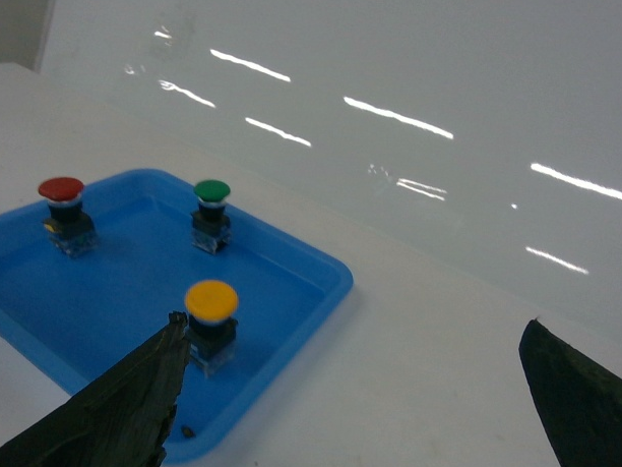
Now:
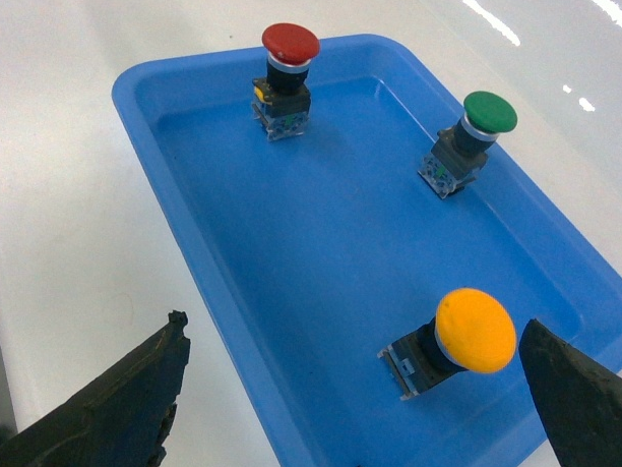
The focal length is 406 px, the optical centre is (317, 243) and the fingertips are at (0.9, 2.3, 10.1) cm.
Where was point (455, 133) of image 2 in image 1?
[200, 210]
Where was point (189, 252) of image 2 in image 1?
[22, 346]
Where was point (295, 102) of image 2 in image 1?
[80, 225]
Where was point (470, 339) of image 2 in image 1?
[206, 304]
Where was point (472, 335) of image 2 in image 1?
[207, 302]
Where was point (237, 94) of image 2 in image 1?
[35, 235]
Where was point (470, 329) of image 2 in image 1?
[205, 299]
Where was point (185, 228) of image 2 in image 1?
[14, 332]
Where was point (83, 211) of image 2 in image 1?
out of view
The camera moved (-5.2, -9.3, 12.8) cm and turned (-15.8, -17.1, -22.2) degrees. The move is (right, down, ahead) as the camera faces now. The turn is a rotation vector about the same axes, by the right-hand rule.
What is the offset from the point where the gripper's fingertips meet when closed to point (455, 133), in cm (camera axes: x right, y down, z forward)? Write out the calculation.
Same point in image 1: (200, 210)
Lens distortion: small
Without the rotation = (200, 210) rotated by (15.8, 17.1, 22.2) degrees = (362, 76)
Shift in x = 362 - 455 = -93 px
Pixels from centre = 362 - 317 = 45 px
Depth = (focal length * move right - pixels from centre * move ahead) / shift = (406 * (-5.2) - 45 * 12.8) / (-93) = (-2111.2 - 576) / (-93) = -2687.2 / (-93) = 28.9 cm
Right of the camera = (x - centre x) * depth / focal length = (455 - 317) * 28.9 / 406 = 9.8 cm
Down from the camera = (y - centre y) * depth / focal length = (133 - 243) * 28.9 / 406 = -7.8 cm
From the fingertips = (right, down, depth) - fingertips = (9.8, -7.8, 28.9) - (0.9, 2.3, 10.1) = (8.9, -10.1, 18.8) cm
Would the fingertips close on that exact spot? no
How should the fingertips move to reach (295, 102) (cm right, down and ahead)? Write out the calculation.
Same point in image 1: (80, 225)
Lens distortion: small
Without the rotation = (80, 225) rotated by (15.8, 17.1, 22.2) degrees = (252, 55)
Shift in y = 55 - 102 = -47 px
Pixels from centre = 55 - 243 = -188 px
Depth = (focal length * move down - pixels from centre * move ahead) / shift = (406 * (-9.3) - (-188) * 12.8) / (-47) = (-3775.8 - (-2406.4)) / (-47) = -1369.4 / (-47) = 29.1 cm
Right of the camera = (x - centre x) * depth / focal length = (295 - 317) * 29.1 / 406 = -1.6 cm
Down from the camera = (y - centre y) * depth / focal length = (102 - 243) * 29.1 / 406 = -10.1 cm
From the fingertips = (right, down, depth) - fingertips = (-1.6, -10.1, 29.1) - (0.9, 2.3, 10.1) = (-2.5, -12.4, 19.0) cm
Would the fingertips close on that exact spot? no
